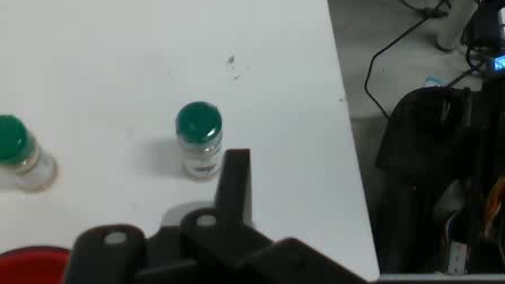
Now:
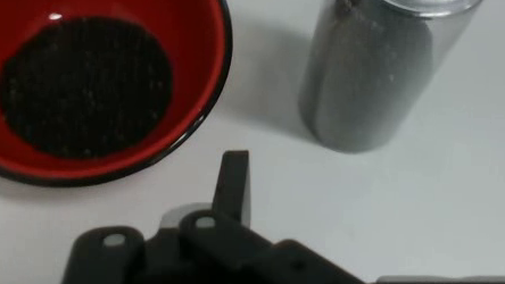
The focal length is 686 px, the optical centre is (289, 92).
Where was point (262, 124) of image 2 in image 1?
out of view
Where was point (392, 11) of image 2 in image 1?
out of view
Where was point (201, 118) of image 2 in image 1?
out of view
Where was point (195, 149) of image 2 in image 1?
out of view
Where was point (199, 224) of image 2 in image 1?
on the gripper
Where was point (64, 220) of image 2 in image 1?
out of view
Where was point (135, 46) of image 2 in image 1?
out of view
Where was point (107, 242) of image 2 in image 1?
on the gripper
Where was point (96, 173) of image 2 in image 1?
out of view
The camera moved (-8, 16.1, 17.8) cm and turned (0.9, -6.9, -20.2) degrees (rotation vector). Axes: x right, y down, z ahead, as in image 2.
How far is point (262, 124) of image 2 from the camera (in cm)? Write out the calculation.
Match in image 1: out of view, so can't triangulate
Estimated depth ≈ 41.1 cm
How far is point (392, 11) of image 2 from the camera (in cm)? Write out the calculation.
Match in image 1: out of view, so can't triangulate
Estimated depth ≈ 26.4 cm
